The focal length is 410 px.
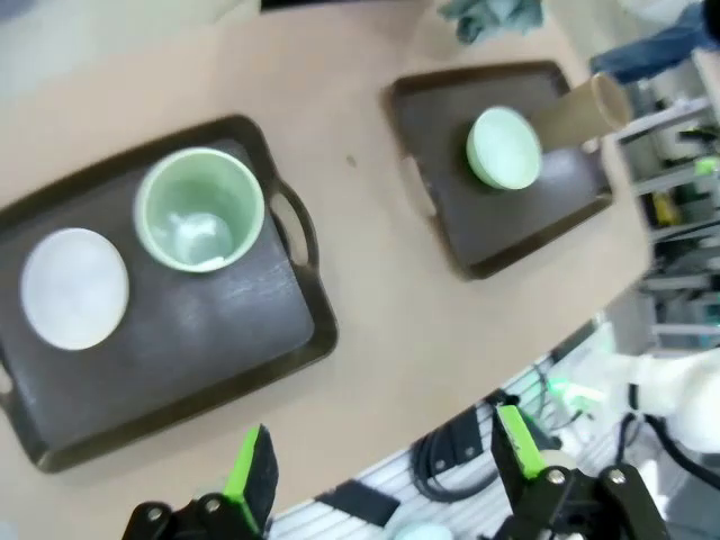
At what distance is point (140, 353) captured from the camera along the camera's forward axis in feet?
1.246

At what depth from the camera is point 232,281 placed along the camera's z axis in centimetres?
43.1

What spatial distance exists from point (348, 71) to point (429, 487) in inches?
27.51

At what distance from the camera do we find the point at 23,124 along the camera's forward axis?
326mm

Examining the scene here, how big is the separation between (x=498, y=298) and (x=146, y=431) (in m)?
0.524

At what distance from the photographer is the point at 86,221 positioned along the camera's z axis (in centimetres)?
36.1

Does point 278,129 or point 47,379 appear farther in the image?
point 278,129

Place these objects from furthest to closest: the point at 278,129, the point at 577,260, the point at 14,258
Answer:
1. the point at 577,260
2. the point at 278,129
3. the point at 14,258

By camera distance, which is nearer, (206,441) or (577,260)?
(206,441)

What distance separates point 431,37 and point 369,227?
37.4cm

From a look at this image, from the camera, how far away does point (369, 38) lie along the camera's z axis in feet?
1.792

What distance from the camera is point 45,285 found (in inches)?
12.88

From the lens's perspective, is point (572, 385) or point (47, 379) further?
point (572, 385)

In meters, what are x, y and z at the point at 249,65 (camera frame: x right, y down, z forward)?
(-0.132, -0.269, 0.458)

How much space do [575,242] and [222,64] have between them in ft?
2.132

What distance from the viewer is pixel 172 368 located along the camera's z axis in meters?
0.394

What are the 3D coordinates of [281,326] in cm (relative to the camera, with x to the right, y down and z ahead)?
(-8.0, 5.4, 45.1)

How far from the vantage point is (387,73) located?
551 mm

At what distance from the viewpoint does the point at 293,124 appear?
1.575 feet

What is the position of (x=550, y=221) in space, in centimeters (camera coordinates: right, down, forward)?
(32.8, -9.6, 62.2)

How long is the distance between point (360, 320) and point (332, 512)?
14.01 inches

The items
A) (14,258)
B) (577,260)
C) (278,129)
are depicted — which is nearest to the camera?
(14,258)

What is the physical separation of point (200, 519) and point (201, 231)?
36.1 cm
